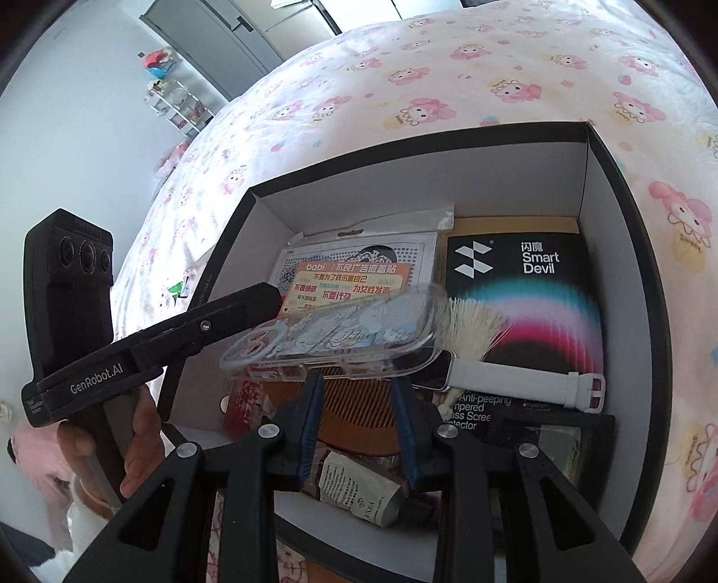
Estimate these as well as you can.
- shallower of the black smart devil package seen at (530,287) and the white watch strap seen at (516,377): The white watch strap
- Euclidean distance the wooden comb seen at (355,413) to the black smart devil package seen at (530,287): 0.132 m
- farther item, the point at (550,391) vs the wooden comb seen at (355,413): The wooden comb seen at (355,413)
